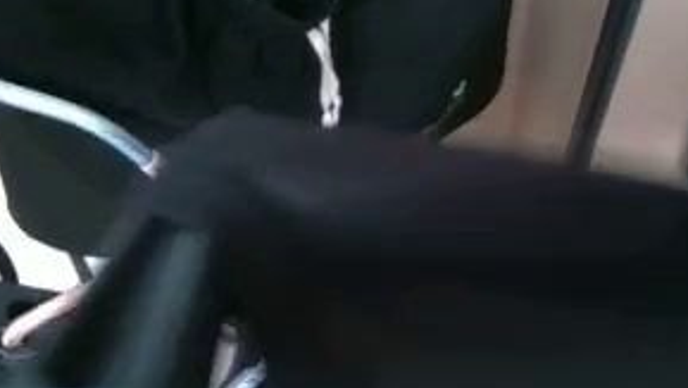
Of the surface at column 253, row 44 and the surface at column 660, row 110, the one sitting further away is the surface at column 660, row 110.
Relative to the camera, the surface at column 3, row 48 sits at a depth of 0.606 meters.
Measured from the camera, the closer of the surface at column 260, row 46 and the surface at column 655, row 141 is the surface at column 260, row 46.
